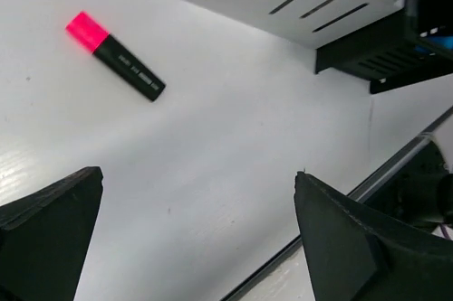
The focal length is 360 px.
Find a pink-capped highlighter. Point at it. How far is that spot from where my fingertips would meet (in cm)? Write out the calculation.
Where the fingertips would meet: at (195, 178), depth ≈ 14.9 cm
Pink-capped highlighter: at (84, 29), depth ≈ 32.5 cm
Ahead = object depth - fingertip depth = 32.5 - 14.9 = 17.6 cm
Right of the fingertips ≈ -10.9 cm
Down from the fingertips ≈ -11.7 cm
Distance = sqrt(ahead^2 + right^2 + down^2) = sqrt(17.6^2 + (-10.9)^2 + (-11.7)^2) = 23.8 cm
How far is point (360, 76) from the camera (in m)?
0.481
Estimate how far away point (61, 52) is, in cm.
32.8
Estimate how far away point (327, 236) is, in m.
0.107
